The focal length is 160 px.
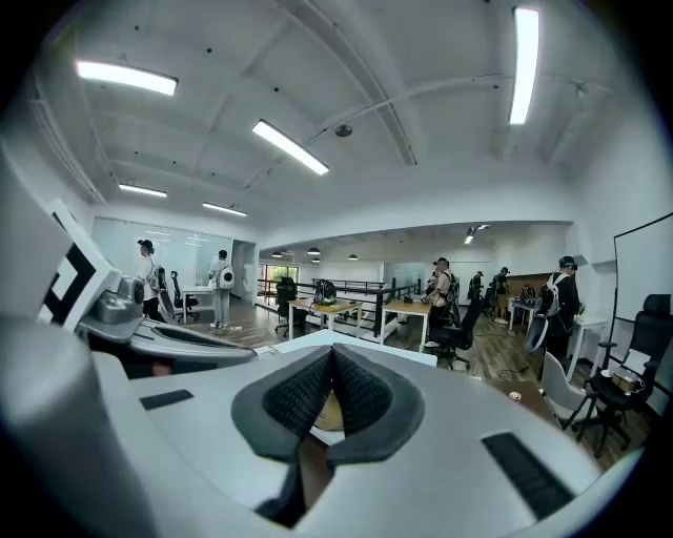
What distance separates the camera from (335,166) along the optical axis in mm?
3094

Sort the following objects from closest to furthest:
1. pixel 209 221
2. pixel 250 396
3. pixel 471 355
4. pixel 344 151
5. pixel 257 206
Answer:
pixel 250 396 → pixel 471 355 → pixel 344 151 → pixel 209 221 → pixel 257 206

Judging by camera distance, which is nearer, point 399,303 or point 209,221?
point 399,303

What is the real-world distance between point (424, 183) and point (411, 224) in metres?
0.80

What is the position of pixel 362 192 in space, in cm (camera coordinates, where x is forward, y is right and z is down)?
(319.1, 59.6, -156.2)

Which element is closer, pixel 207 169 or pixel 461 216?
pixel 461 216

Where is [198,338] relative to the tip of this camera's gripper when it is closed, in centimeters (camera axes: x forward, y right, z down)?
(0.7, -12.0, 1.5)

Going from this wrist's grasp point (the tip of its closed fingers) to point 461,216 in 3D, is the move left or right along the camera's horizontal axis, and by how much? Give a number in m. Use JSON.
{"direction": "right", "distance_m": 2.004}

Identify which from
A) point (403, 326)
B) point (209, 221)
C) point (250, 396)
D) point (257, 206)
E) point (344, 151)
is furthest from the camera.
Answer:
point (257, 206)

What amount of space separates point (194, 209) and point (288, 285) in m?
3.85

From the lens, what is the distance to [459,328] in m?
1.75

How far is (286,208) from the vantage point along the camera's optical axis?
468.8 cm

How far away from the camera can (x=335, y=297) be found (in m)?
2.67

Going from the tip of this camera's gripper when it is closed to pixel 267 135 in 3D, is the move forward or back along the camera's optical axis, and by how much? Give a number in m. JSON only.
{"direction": "forward", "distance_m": 1.344}

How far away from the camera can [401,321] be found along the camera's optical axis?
3604 millimetres

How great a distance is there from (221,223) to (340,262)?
4.15 metres

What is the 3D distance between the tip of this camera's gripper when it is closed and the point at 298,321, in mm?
3291

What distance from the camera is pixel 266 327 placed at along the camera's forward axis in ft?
10.71

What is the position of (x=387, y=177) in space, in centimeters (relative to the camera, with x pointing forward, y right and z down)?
(285.5, 106.4, -178.1)

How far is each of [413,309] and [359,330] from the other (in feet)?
3.56

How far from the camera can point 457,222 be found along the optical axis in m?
2.09

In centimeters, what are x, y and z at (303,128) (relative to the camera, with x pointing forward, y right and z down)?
(214.6, -51.8, -229.9)

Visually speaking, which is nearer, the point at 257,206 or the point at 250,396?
the point at 250,396

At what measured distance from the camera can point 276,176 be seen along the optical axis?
3.47 m

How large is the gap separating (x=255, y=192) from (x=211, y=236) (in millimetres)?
1931

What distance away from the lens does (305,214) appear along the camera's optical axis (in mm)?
4159

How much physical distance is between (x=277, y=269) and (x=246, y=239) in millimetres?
1520
